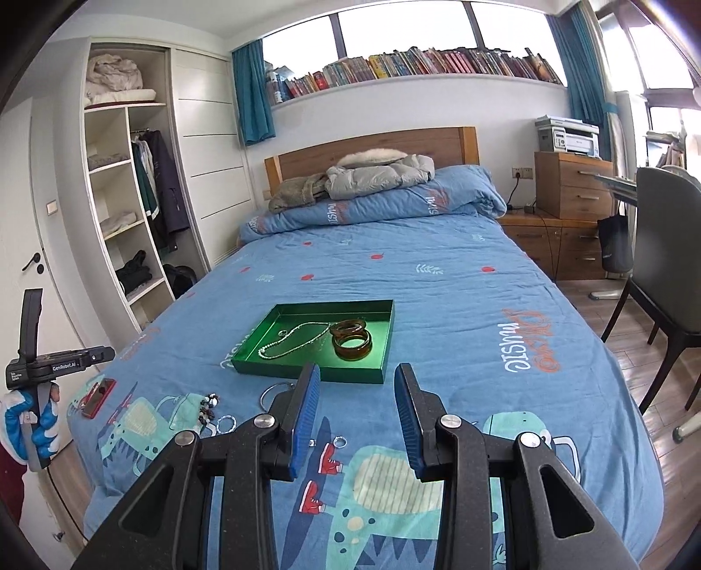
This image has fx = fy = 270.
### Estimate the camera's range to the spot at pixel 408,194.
Maybe 1.36 m.

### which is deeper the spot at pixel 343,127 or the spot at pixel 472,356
The spot at pixel 343,127 is more distant.

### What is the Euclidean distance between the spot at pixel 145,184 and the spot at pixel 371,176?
The distance is about 1.36 m.

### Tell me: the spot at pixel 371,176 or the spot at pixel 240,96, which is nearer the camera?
The spot at pixel 371,176.

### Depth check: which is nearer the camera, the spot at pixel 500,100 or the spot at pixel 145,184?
The spot at pixel 145,184 is closer.

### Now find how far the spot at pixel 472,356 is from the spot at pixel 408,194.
Just about 1.13 m.

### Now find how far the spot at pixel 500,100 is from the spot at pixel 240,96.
Approximately 2.00 m.

